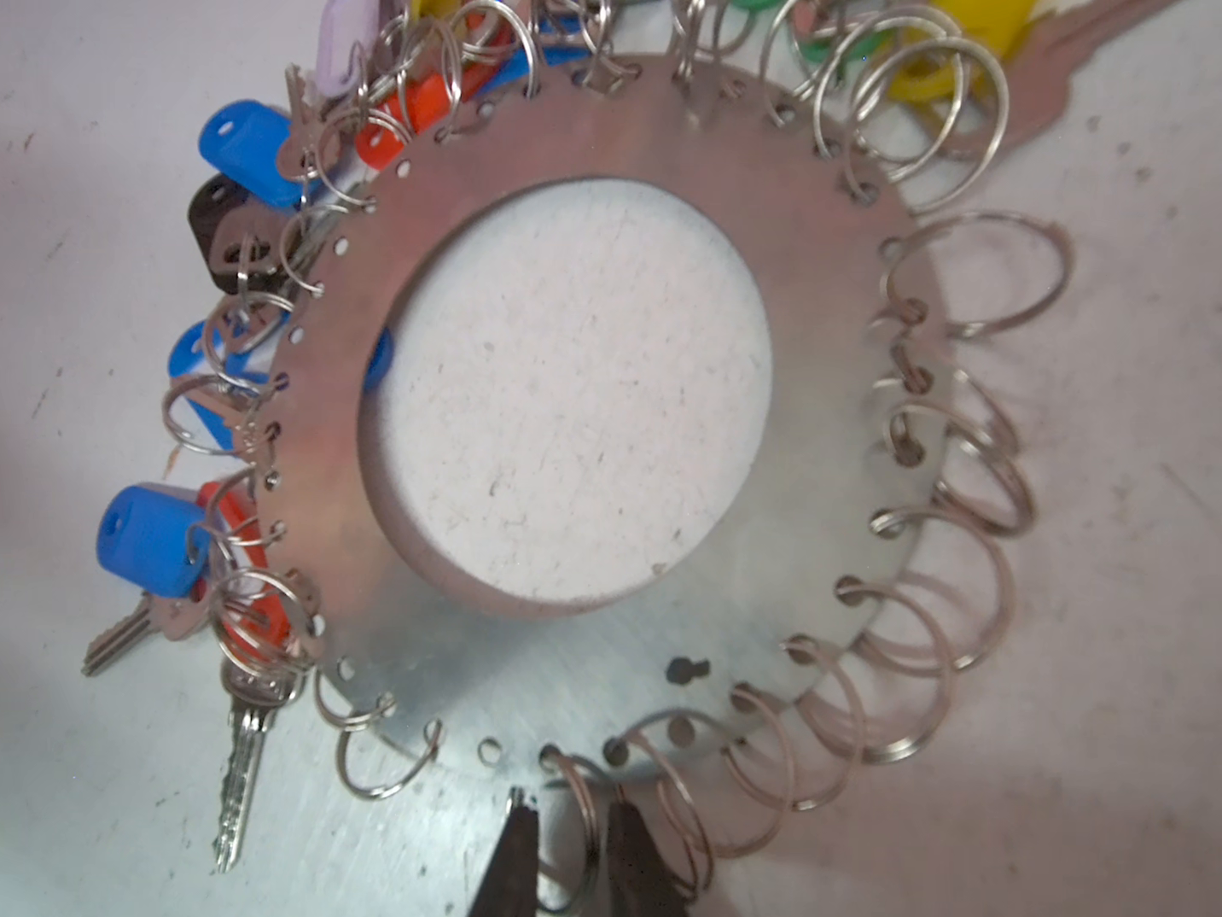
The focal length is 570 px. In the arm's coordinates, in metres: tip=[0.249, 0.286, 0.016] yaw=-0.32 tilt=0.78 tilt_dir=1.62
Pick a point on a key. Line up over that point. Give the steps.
Key: at (1067, 37)
Going straight down, the gripper lands at: (578, 834)
Offset right in the image ≈ 0.089 m
Offset up in the image ≈ 0.126 m
Image right, in the arm's axes = (cos(yaw), sin(yaw)) = (cos(-0.32), sin(-0.32)) = (0.949, -0.315)
Image up, in the arm's axes = (-sin(yaw), cos(yaw)) = (0.315, 0.949)
Move = offset right · image right + offset up · image up = 0.089 · (0.949, -0.315) + 0.126 · (0.315, 0.949) = (0.124, 0.092) m
Target = tip + move = (0.249, 0.286) + (0.124, 0.092) = (0.373, 0.378) m
Length of the move = √(0.124² + 0.092²) = 0.154 m
Lined up before moving (within 0.02 m)? 0.154 ≥ 0.02, so no
